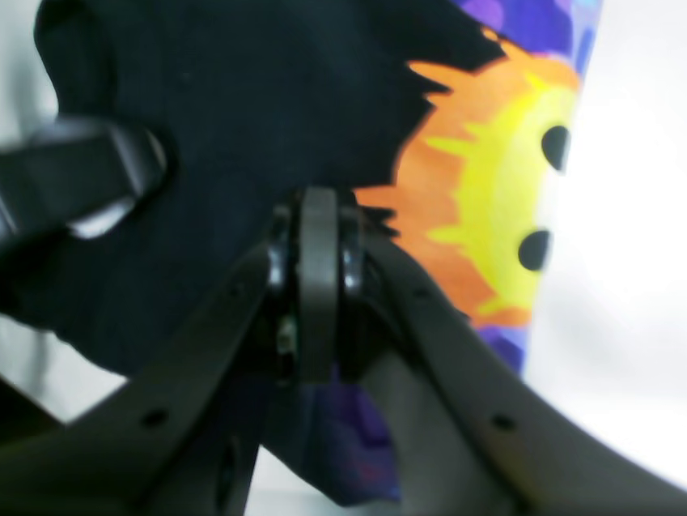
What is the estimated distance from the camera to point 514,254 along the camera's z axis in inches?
6.18

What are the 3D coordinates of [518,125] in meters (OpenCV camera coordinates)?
(0.060, -0.045, 0.155)

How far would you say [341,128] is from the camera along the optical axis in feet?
0.597

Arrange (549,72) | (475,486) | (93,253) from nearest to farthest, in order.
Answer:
(475,486), (549,72), (93,253)

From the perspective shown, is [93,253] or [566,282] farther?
[93,253]

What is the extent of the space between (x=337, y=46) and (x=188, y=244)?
0.367 ft

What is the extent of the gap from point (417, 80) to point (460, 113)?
0.022 metres

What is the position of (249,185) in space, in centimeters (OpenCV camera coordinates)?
(-4.3, -3.3, 19.9)

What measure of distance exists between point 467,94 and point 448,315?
0.358 feet

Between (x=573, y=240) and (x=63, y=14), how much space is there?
25.6 centimetres

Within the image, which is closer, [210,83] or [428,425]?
[428,425]

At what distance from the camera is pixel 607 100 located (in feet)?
0.522

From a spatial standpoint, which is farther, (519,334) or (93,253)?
(93,253)

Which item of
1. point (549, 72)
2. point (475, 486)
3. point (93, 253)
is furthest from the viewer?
point (93, 253)

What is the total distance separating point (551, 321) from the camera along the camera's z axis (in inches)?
6.52

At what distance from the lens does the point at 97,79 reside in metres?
0.217

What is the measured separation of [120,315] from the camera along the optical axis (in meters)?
0.224

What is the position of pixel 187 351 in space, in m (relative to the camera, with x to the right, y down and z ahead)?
(-0.025, 0.015, 0.070)

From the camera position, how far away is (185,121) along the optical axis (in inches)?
8.26

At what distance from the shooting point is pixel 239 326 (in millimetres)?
76

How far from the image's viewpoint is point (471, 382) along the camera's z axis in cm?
6.5

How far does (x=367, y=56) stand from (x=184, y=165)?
0.326ft

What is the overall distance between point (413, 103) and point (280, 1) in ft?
0.257
